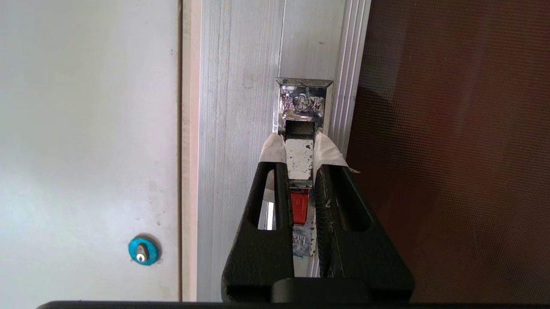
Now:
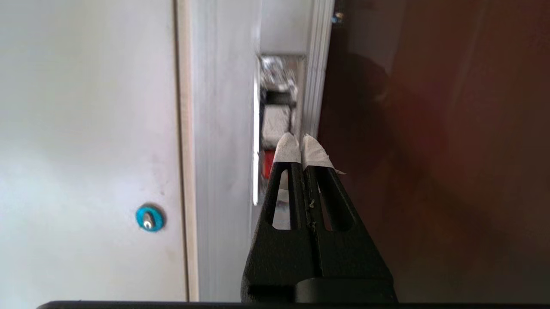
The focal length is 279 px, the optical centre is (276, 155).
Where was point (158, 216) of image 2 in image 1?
[152, 248]
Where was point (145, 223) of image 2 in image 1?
[138, 256]
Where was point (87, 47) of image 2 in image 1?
[77, 63]
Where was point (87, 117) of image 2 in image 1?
[74, 140]
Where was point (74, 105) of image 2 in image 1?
[61, 126]
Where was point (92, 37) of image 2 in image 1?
[83, 52]
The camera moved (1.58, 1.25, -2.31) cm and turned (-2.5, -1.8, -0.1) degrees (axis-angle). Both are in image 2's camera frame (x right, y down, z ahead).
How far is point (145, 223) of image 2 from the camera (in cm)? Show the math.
Same point in image 1: (138, 256)
Lens distortion: small
With the camera's turn undone = (138, 256) rotated by (2.5, 1.8, 0.1) degrees = (150, 241)
Parallax in y = 241 - 223 = 18 px
Pixels from centre = 241 - 155 = 86 px
Depth = (focal length × move down - pixels from centre × move ahead) / parallax = (279 × 1.25 - 86 × (-2.31)) / 18 = (348.75 - (-198.66)) / 18 = 547.41 / 18 = 30.4 cm
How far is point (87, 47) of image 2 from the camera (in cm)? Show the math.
Same point in image 1: (77, 63)
Lens distortion: small
With the camera's turn undone = (77, 63) rotated by (2.5, 1.8, 0.1) degrees = (87, 51)
Parallax in y = 51 - 47 = 4 px, too small to triangulate
Estimated depth ≈ 24.4 cm
